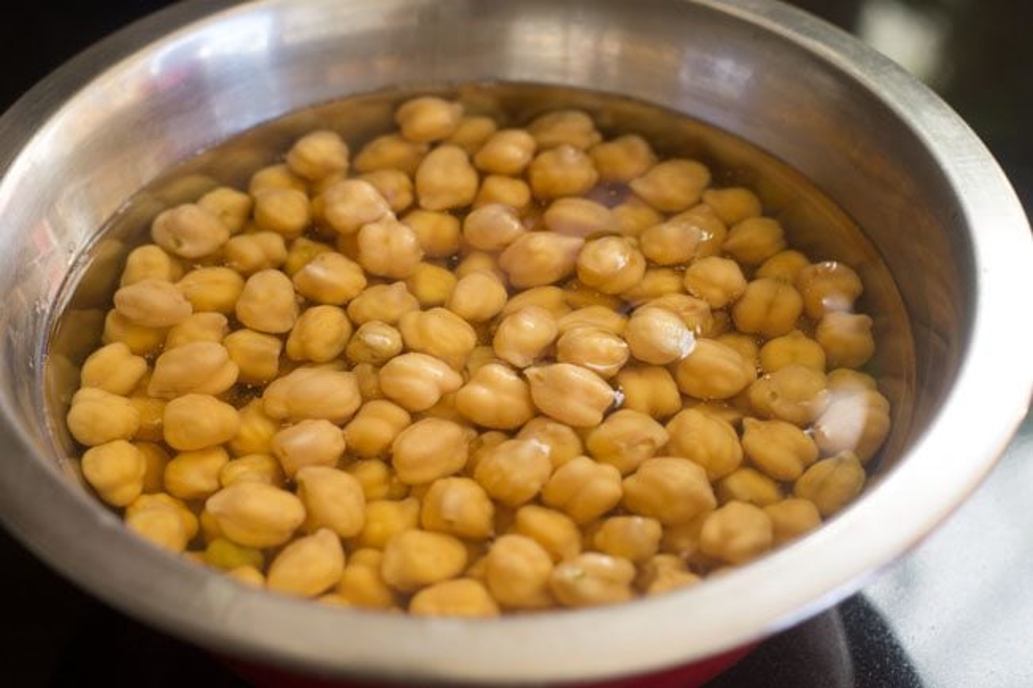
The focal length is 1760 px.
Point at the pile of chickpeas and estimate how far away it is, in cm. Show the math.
Pixel: (480, 371)
Opposite edges: (86, 377), (868, 377)
Span in pixels = 868 - 86 = 782 px
Actual span ≈ 11.7 cm
Depth = focal length × actual span / span in pixels = 1760 × 11.7 / 782 = 26.3 cm
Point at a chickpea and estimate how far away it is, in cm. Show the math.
Pixel: (256, 514)
Opposite edges: (205, 507), (304, 520)
Span in pixels = √((304 - 205)² + (520 - 507)²) = 100 px
Actual span ≈ 1.4 cm
Depth = focal length × actual span / span in pixels = 1760 × 1.4 / 100 = 24.6 cm
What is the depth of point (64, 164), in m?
0.270
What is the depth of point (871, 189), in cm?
27.8
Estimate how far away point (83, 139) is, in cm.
27.4
